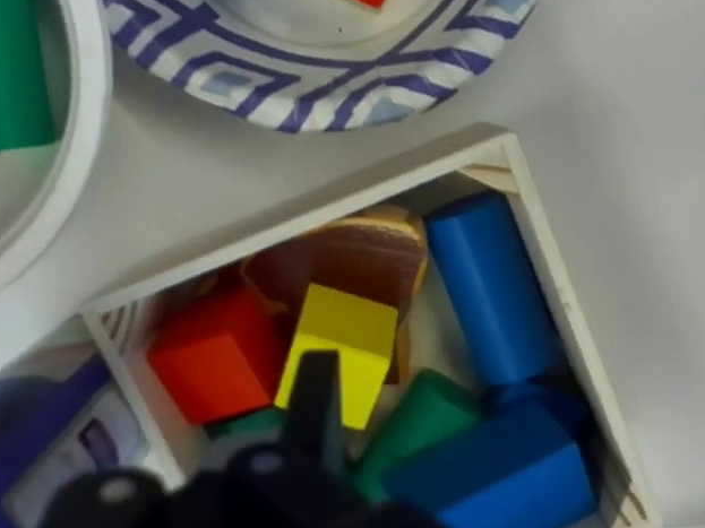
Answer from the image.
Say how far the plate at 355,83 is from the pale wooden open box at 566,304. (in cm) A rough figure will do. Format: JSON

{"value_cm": 9}

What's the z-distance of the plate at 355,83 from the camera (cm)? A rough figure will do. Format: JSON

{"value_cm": 26}

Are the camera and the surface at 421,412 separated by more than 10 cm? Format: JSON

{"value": true}

